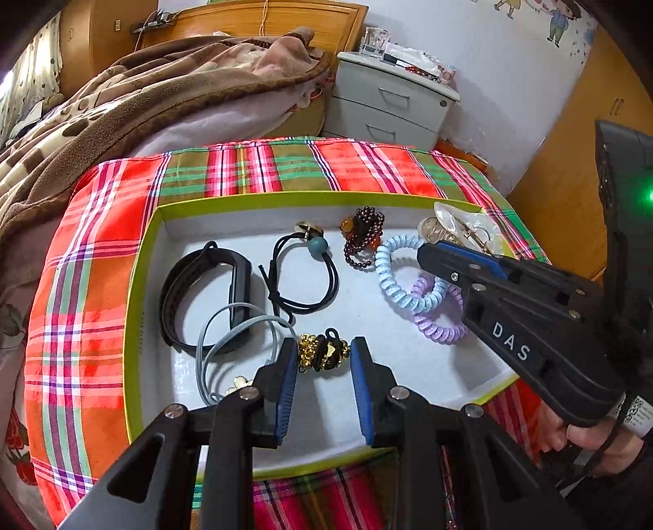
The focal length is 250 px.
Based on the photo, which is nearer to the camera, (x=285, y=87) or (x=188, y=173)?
(x=188, y=173)

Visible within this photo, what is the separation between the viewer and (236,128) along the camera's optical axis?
15.37 inches

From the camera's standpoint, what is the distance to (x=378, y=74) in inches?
21.93

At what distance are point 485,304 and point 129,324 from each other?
6.14 inches

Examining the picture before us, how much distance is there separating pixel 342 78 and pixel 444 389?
84.2 cm

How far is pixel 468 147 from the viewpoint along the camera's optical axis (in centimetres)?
89.5

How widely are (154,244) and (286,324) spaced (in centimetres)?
9.4

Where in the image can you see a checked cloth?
(89, 253)

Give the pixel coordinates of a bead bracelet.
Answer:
(361, 241)

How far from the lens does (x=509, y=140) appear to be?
85.4 cm

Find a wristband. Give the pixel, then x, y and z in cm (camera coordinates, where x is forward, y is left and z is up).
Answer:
(203,297), at (13.6, 7.0, -1.0)

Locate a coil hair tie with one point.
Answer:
(403,281)

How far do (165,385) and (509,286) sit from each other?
17.6 centimetres

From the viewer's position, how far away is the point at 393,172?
25.1 cm

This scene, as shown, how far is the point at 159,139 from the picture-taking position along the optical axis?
280 mm

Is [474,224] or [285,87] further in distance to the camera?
[285,87]

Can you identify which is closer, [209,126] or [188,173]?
[188,173]

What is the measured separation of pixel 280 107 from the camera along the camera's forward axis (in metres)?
0.483

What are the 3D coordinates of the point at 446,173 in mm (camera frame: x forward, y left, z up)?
(285, -165, 143)

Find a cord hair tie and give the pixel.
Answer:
[306,277]

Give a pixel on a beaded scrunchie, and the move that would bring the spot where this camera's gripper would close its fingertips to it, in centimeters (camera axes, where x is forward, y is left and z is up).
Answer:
[324,352], offset (-1.1, -0.1, -0.1)

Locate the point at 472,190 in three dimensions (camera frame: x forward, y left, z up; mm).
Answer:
(277, -200, 120)

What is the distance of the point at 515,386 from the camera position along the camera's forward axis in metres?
0.141
